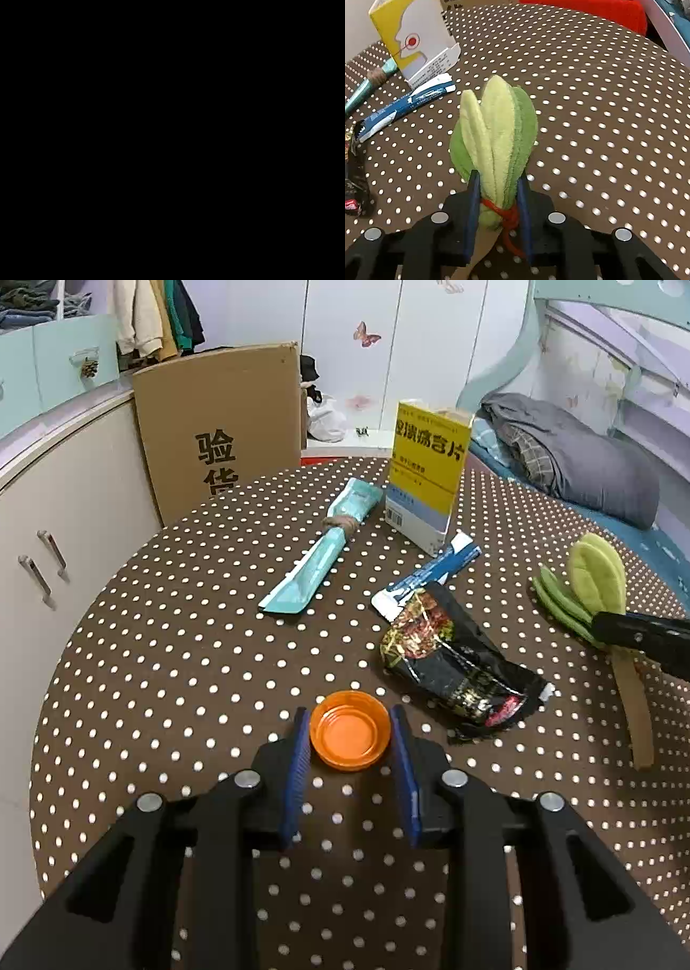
| the surface at x=578, y=237 z-depth (meters) | 0.069 |
| the green plush leafy vegetable located at x=497, y=130 depth value (meters) | 0.105 |
| the surface at x=367, y=7 range from camera (meters) | 0.567 |
| nearest pick (the surface at x=449, y=269, the surface at x=542, y=141) | surface at x=449, y=269 |
